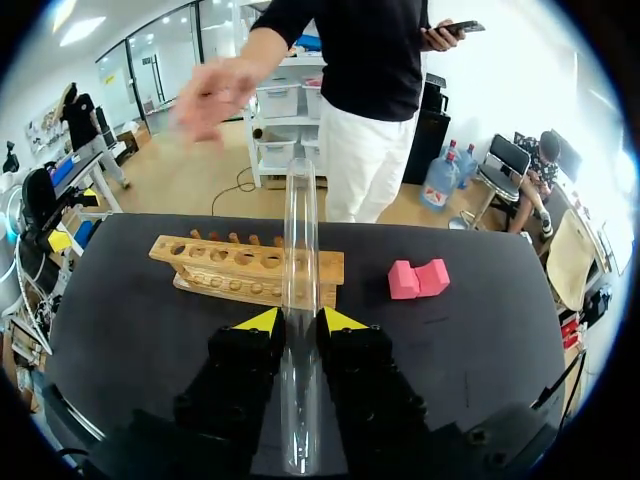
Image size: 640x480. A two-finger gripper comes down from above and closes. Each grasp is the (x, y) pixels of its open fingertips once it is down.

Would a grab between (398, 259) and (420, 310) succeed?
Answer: Yes

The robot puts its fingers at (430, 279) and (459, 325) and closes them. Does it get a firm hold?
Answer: No

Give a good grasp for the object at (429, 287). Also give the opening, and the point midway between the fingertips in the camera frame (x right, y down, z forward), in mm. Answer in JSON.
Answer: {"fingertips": [[411, 265], [419, 302]], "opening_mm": 63, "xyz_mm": [159, 74, 275]}

